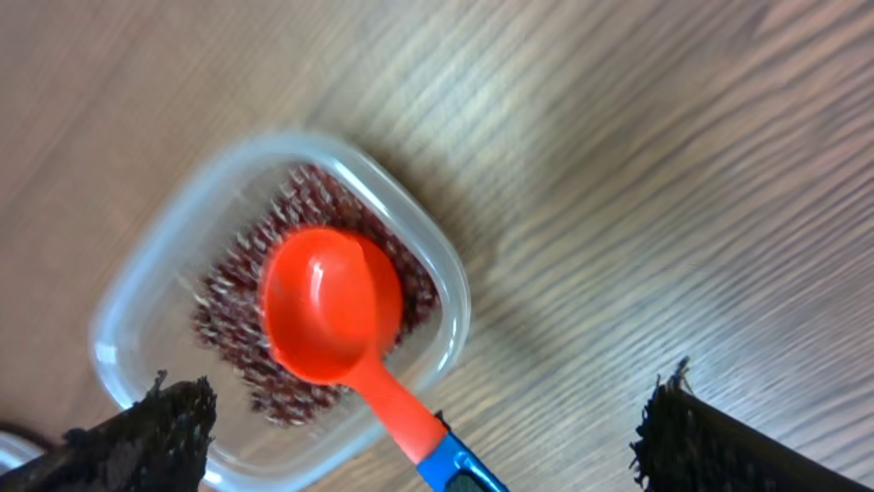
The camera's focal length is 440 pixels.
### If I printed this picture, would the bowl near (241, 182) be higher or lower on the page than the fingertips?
In the picture, the bowl near (241, 182) appears higher than the fingertips.

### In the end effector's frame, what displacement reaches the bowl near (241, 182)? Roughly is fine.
Using the gripper's own axes, the move from the fingertips to the bowl near (241, 182) is 0.07 m left, 0.02 m up and 0.09 m forward.

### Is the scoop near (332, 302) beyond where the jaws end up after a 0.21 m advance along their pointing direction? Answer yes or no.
No

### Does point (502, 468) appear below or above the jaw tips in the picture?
In the picture, point (502, 468) is below the jaw tips.

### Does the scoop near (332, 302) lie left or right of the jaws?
With the gripper as reference, the scoop near (332, 302) sits to the left.

